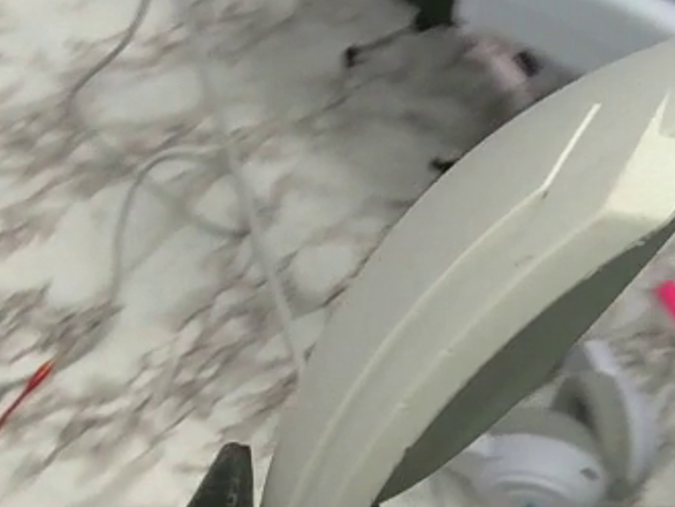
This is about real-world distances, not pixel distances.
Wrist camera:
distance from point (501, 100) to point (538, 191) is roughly 848 millimeters
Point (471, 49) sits 939 millimeters from the camera.
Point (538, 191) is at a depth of 93 millimeters.
